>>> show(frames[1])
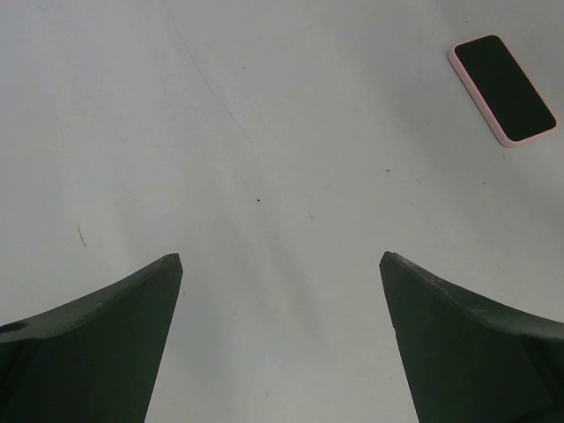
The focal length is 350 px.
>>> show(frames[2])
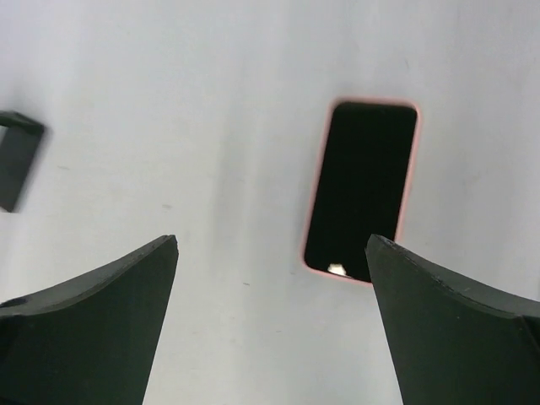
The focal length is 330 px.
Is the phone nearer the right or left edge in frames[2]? right
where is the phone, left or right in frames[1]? right
